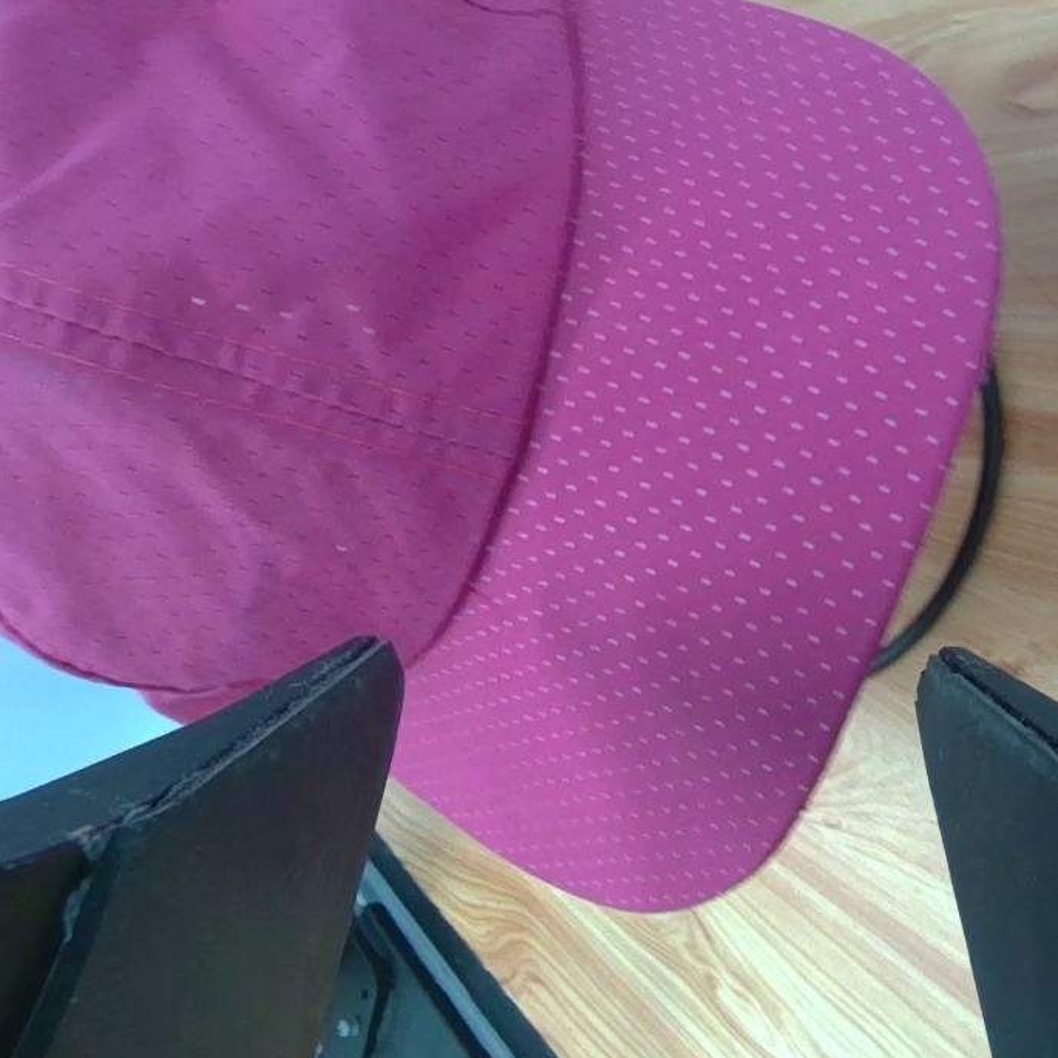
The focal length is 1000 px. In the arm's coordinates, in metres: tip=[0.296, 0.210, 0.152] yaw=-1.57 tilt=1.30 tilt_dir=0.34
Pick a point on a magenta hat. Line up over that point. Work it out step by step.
Magenta hat: at (422, 322)
Spot straight below the gripper: (717, 674)
Error right in the image ≈ -0.028 m
Error up in the image ≈ 0.060 m
Image right, in the arm's axes = (cos(yaw), sin(yaw)) = (cos(-1.57), sin(-1.57)) = (0.001, -1.000)
Image up, in the arm's axes = (-sin(yaw), cos(yaw)) = (1.000, 0.001)
Move = error right · image right + error up · image up = -0.028 · (0.001, -1.000) + 0.060 · (1.000, 0.001) = (0.060, 0.028) m
New position = tip + move = (0.296, 0.210) + (0.060, 0.028) = (0.356, 0.238) m
Length of the move = √(0.060² + 0.028²) = 0.066 m
Lined up before moving (within 0.02 m)? 0.066 ≥ 0.02, so no
